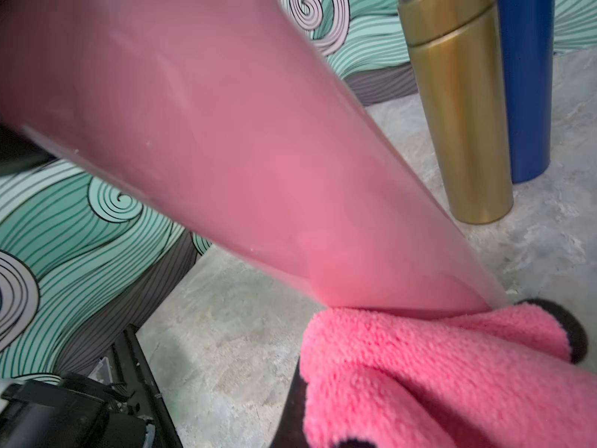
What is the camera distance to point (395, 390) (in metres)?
0.059

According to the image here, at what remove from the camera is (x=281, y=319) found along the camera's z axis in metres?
0.356

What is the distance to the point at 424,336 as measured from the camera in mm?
66

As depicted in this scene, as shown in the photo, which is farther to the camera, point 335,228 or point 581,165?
point 581,165

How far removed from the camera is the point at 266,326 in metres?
0.363

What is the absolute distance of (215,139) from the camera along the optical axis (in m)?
0.054

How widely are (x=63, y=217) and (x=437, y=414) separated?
66.9cm

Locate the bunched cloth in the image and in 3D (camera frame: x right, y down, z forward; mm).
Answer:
[437,369], at (36, 35, 62)

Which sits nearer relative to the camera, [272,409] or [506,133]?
[506,133]

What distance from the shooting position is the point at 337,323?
7.4 cm

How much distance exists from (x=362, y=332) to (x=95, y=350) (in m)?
0.706

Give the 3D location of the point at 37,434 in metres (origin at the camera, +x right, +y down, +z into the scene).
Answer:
(-0.233, 0.176, 0.248)

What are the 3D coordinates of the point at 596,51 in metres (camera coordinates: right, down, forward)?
(0.451, -0.243, 0.341)

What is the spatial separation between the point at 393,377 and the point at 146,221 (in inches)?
26.10

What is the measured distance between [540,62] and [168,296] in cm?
69.5

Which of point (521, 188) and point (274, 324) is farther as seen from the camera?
point (274, 324)

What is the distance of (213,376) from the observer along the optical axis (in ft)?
1.176

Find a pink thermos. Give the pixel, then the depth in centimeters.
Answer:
(225, 155), 5.5 centimeters

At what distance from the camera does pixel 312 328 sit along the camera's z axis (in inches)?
3.07
